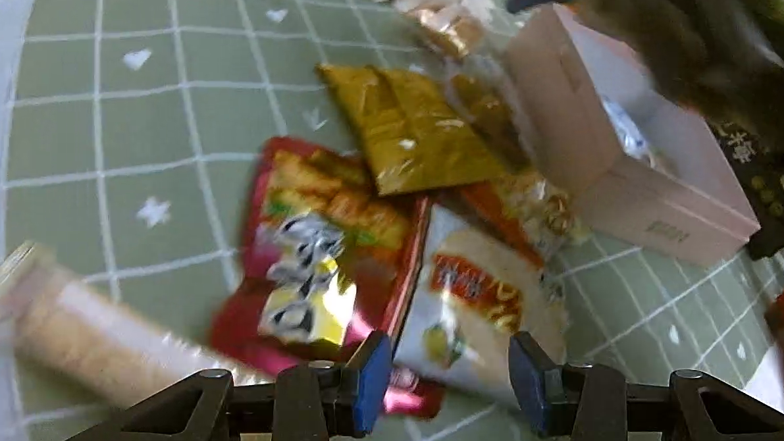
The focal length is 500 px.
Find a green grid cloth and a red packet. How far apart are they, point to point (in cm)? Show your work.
Green grid cloth: at (170, 51), depth ≈ 23.2 cm
Red packet: at (331, 253), depth ≈ 19.6 cm
Offset across the image ≈ 15.2 cm
Depth offset = 23.2 - 19.6 = 3.6 cm
Total distance = sqrt(offset across the image^2 + depth offset^2) = sqrt(15.2^2 + 3.6^2) = 15.6 cm
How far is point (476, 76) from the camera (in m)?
0.378
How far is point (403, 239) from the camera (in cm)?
23.1
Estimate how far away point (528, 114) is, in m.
0.381
